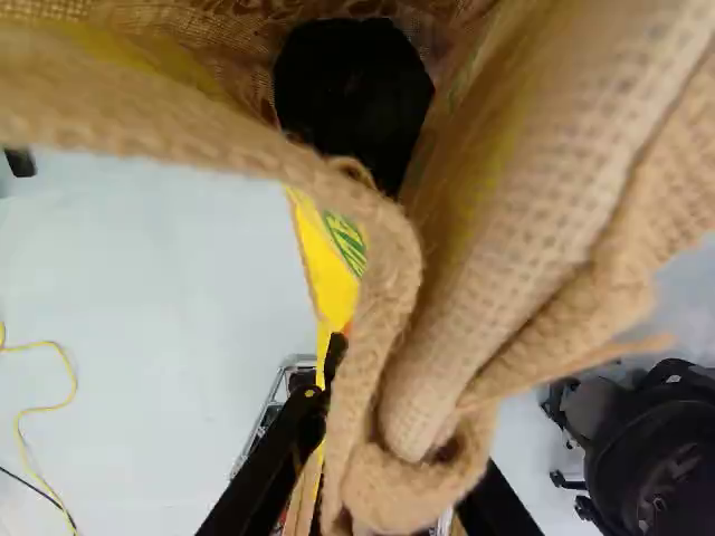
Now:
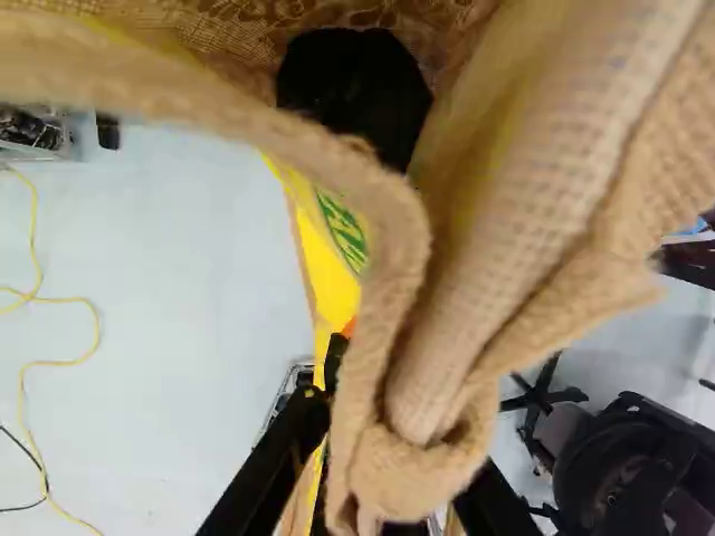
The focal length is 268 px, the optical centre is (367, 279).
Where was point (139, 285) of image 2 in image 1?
[97, 317]
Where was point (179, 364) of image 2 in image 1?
[162, 392]
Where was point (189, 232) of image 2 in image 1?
[132, 251]
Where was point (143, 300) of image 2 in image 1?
[107, 333]
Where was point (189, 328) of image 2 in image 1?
[161, 354]
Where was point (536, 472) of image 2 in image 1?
[569, 446]
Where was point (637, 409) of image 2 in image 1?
[678, 379]
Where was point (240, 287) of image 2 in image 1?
[203, 301]
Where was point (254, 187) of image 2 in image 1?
[188, 185]
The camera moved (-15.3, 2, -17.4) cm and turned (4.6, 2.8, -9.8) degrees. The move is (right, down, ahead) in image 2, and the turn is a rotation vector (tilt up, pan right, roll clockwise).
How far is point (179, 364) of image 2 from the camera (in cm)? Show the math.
Same point in image 1: (162, 392)
Lens distortion: small
Corrected for the turn = (162, 392) rotated by (-4.6, -2.8, 9.8) degrees = (113, 382)
Shift in x = 113 - 179 = -66 px
Pixels from centre = 113 - 367 = -254 px
Depth = (focal length × move right - pixels from centre × move ahead) / shift = (268 × (-15.3) - (-254) × (-17.4)) / (-66) = (-4100.4 - 4419.6) / (-66) = -8520 / (-66) = 129.1 cm
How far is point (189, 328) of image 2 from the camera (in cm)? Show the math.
Same point in image 1: (161, 354)
Lens distortion: small
Corrected for the turn = (161, 354) rotated by (-4.6, -2.8, 9.8) degrees = (122, 341)
Shift in x = 122 - 189 = -67 px
Pixels from centre = 122 - 367 = -245 px
Depth = (focal length × move right - pixels from centre × move ahead) / shift = (268 × (-15.3) - (-245) × (-17.4)) / (-67) = (-4100.4 - 4263) / (-67) = -8363.4 / (-67) = 124.8 cm
